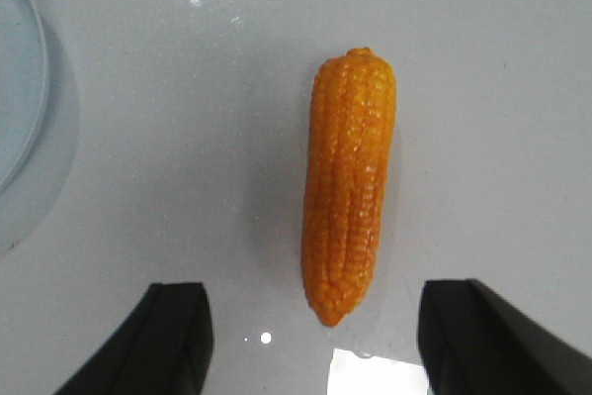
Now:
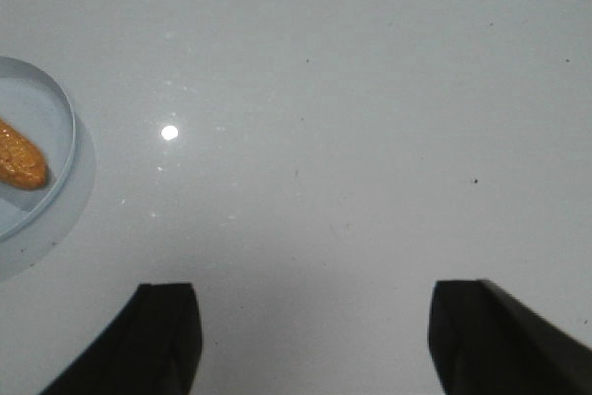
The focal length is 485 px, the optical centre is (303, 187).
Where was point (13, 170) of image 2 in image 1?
out of view
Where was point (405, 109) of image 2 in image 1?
[557, 108]
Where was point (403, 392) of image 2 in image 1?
out of view
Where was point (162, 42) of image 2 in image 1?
out of view
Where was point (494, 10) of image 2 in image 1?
out of view
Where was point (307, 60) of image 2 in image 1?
out of view
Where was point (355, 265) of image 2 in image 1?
hidden
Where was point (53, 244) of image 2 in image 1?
[12, 245]
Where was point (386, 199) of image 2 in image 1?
[498, 255]
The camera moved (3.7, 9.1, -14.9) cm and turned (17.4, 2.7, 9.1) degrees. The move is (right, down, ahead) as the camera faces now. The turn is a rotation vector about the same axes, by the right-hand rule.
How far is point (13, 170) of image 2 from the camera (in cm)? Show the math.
Match in image 1: out of view, so can't triangulate
Depth by eye ≈ 37.7 cm
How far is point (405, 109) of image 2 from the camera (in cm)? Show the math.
Match in image 1: (557, 108)
Lens distortion: small
Corrected for the turn = (557, 108) rotated by (-17.4, -2.7, -9.1) degrees = (522, 220)
Shift in x = 522 - 405 = 117 px
Pixels from centre = 522 - 303 = 219 px
Depth = (focal length · move right - pixels from centre · move ahead) / shift = (485 · 3.7 - 219 · (-14.9)) / 117 = (1794.5 - (-3263.1)) / 117 = 5057.6 / 117 = 43.2 cm
